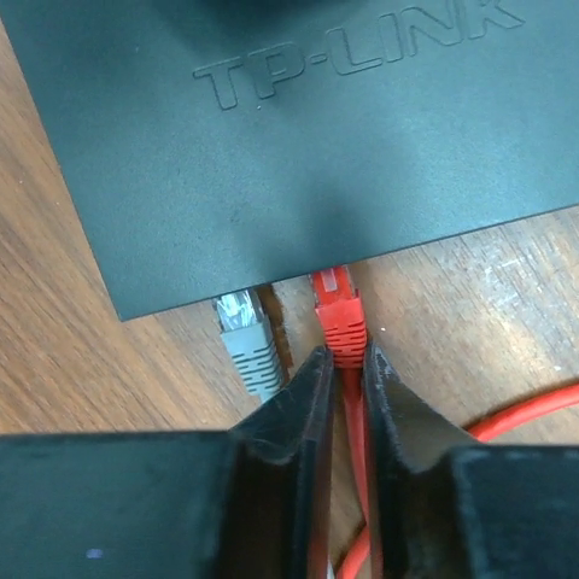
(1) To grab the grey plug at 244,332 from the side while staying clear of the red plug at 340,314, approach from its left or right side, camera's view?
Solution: Left
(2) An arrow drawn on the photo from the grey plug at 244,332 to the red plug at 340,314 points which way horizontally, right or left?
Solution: Right
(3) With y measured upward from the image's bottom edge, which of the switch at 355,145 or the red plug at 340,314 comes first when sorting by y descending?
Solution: The switch
